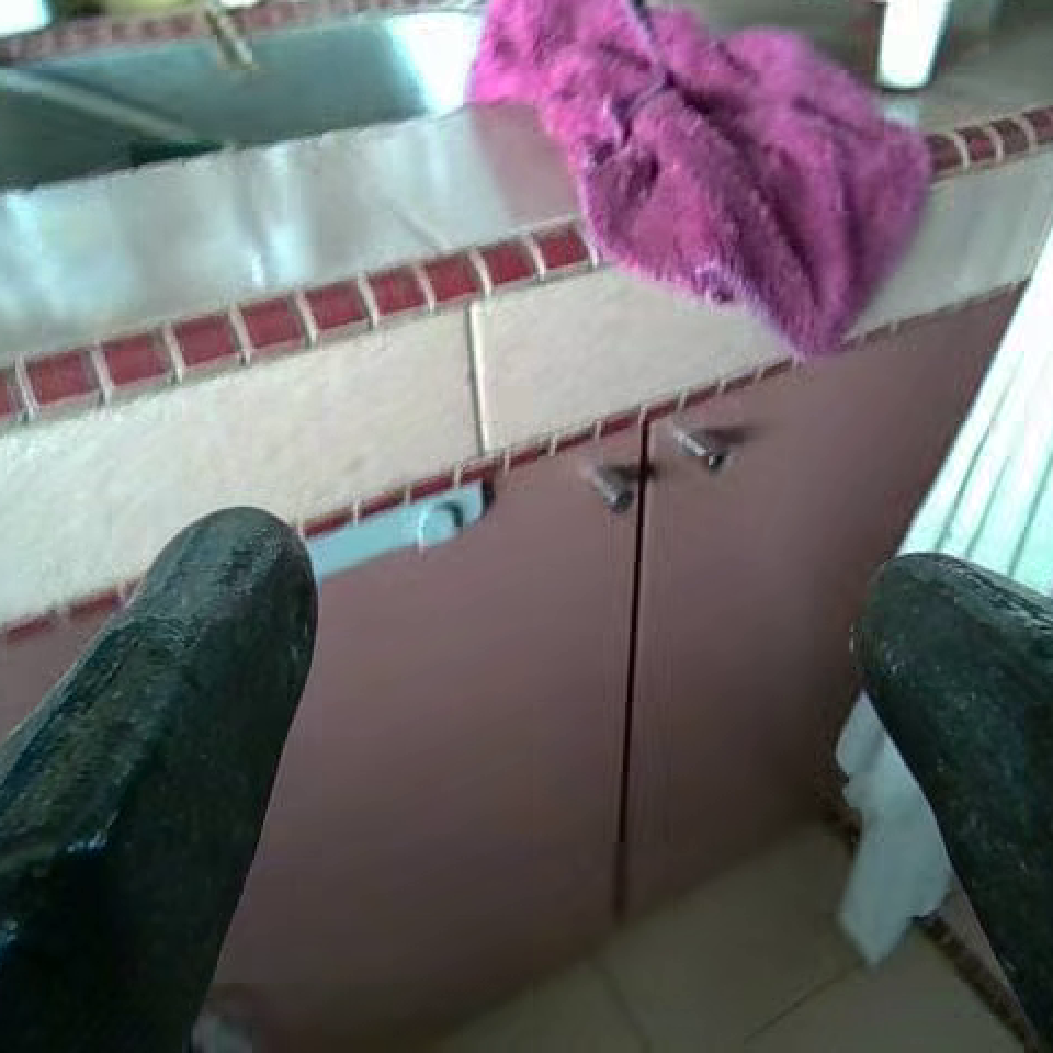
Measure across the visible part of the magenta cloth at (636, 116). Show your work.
True size ≈ 20.7 cm
Edges: (480, 41), (907, 247)
Apparent size = √((907 - 480)² + (247 - 41)²) = 474 px
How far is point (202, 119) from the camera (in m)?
0.65
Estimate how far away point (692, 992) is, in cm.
83.1
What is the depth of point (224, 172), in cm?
35.5
